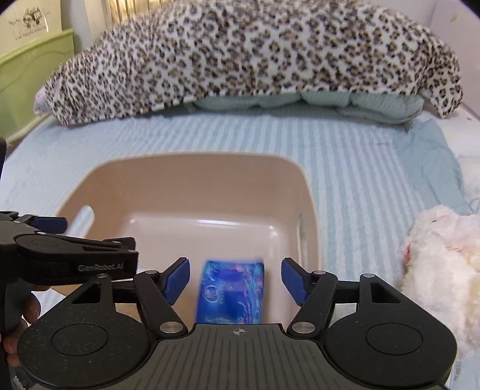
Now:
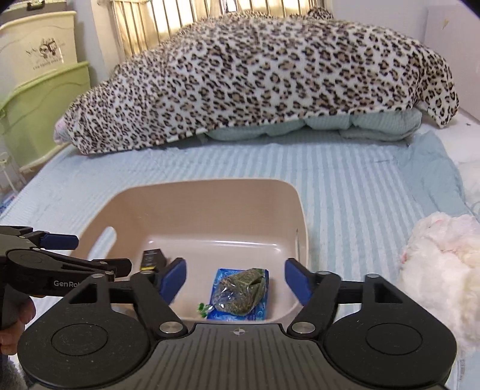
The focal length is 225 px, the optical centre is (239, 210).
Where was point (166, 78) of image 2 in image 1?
[155, 42]
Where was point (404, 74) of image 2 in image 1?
[412, 59]
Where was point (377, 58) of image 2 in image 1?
[385, 39]
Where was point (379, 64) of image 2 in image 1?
[387, 45]
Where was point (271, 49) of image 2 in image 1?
[273, 18]
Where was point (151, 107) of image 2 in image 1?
[136, 73]
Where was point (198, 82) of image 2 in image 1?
[189, 47]
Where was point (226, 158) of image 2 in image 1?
[216, 129]
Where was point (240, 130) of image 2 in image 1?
[231, 100]
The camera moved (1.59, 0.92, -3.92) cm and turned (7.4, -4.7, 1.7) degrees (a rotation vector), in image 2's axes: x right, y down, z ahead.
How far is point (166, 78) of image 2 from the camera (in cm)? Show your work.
In image 1: (155, 42)
Lens distortion: too large to triangulate
Depth by eye ≈ 54.7 cm
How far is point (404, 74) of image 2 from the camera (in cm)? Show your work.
In image 1: (412, 59)
Lens distortion: too large to triangulate
Depth by eye ≈ 37.3 cm
